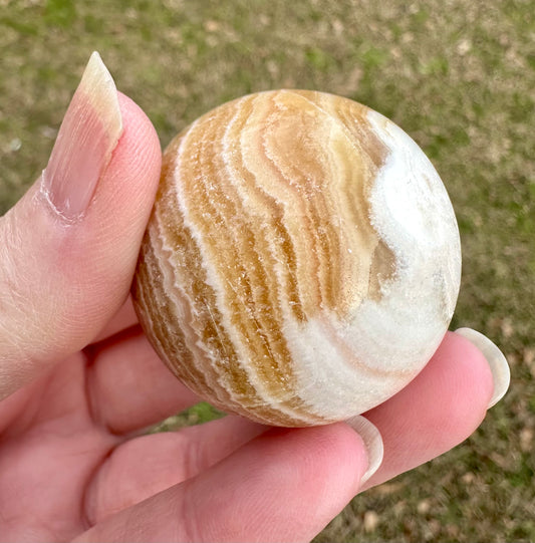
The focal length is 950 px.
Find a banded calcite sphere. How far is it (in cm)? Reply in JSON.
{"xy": [298, 259], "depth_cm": 13.9}
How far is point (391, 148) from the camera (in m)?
0.148
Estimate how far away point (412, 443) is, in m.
0.178
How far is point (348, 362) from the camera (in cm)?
14.3
